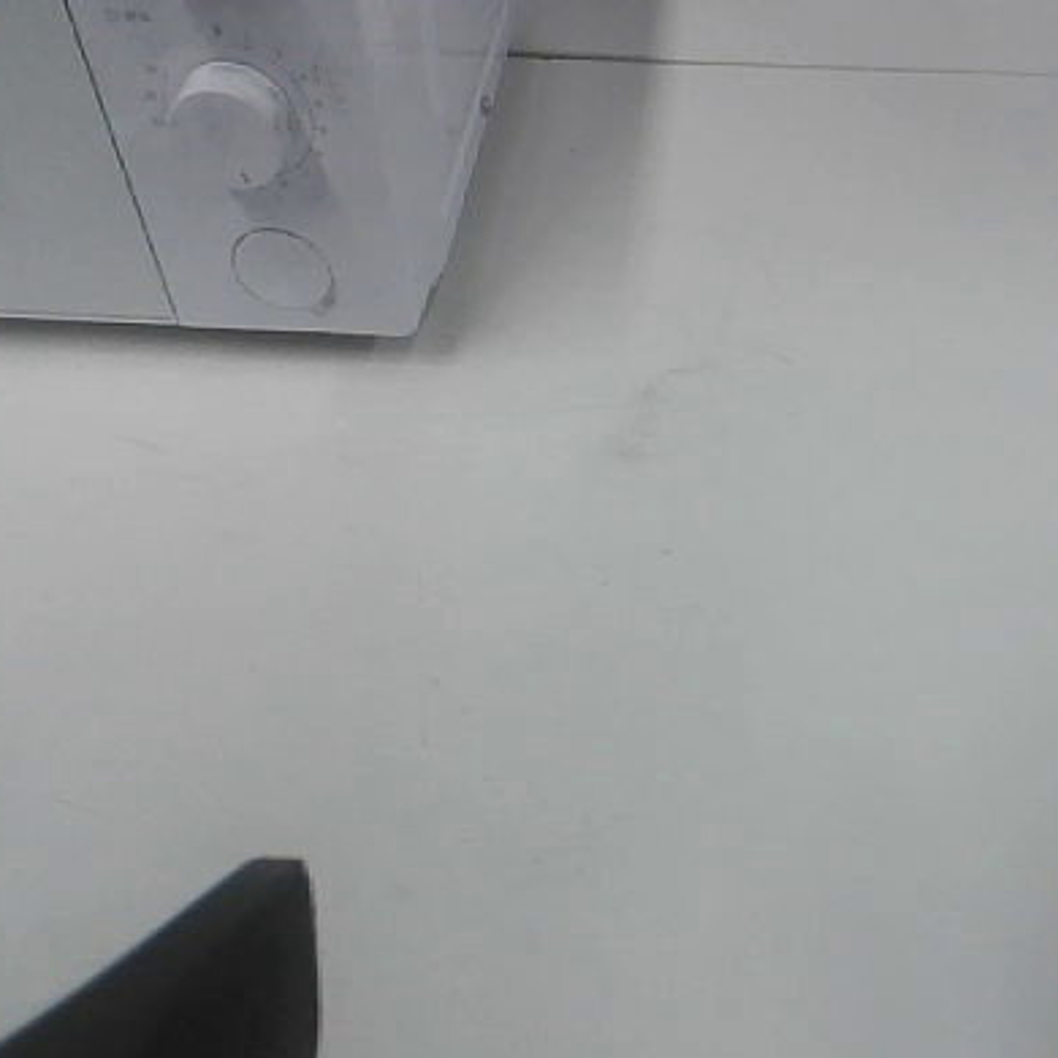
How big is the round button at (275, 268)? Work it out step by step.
Real span: about 3.5 cm
Endpoints: (235, 263), (332, 275)
Apparent span = sqrt((332 - 235)^2 + (275 - 263)^2) = 98 px
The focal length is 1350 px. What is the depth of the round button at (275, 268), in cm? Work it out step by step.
Distance from the camera = focal length * real span / apparent span = 1350 * 3.5 / 98 = 48.2 cm
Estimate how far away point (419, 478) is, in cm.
49.4
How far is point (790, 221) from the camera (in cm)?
59.9
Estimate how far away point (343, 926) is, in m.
0.382
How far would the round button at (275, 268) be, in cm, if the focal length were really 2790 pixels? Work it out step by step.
Distance from the camera = focal length * real span / apparent span = 2790 * 3.5 / 98 = 99.6 cm
